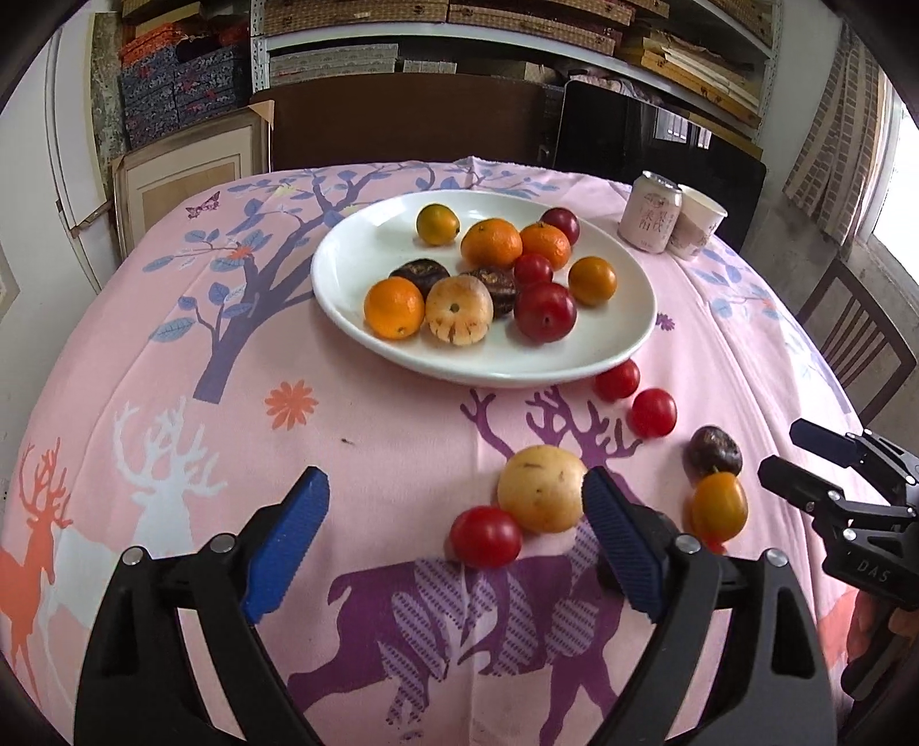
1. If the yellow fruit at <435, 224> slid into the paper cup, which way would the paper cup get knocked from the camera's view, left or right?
right
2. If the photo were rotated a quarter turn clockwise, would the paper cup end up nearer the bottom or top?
bottom
